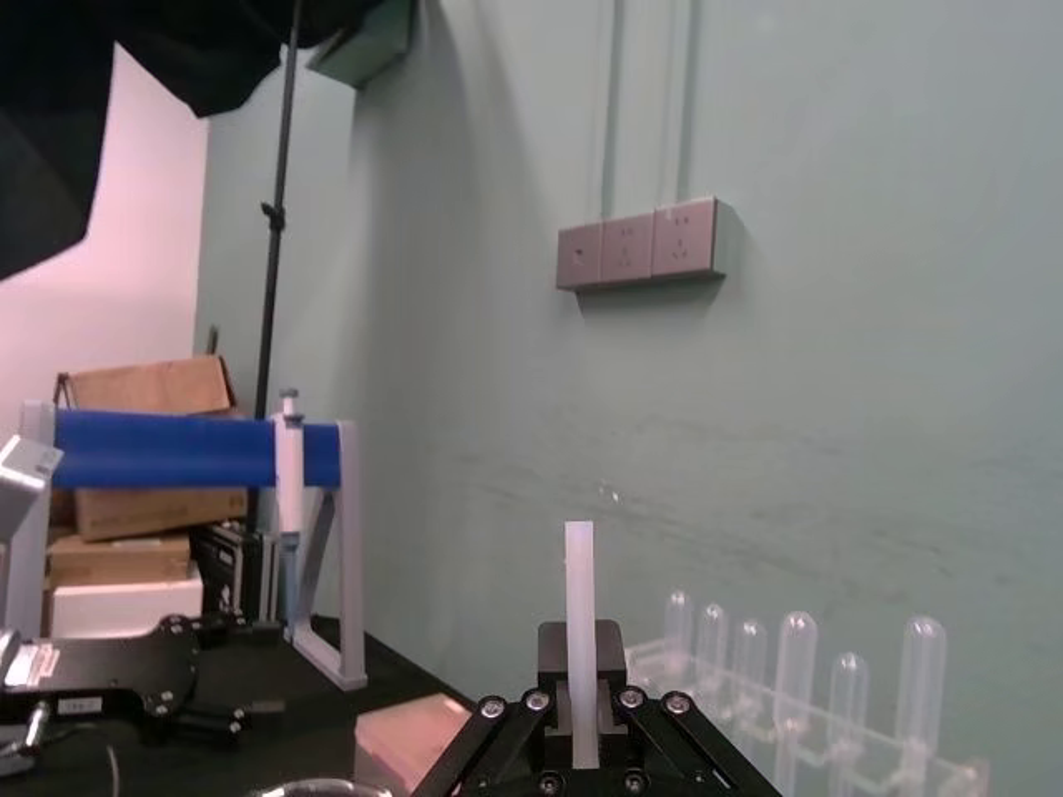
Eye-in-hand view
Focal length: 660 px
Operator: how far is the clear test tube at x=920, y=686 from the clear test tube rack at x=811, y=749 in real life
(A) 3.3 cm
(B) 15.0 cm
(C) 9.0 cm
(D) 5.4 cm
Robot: D
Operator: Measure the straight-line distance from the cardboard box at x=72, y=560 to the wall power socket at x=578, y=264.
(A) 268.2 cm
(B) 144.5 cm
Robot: B
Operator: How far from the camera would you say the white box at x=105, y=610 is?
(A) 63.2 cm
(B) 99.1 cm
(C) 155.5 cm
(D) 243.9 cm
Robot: C
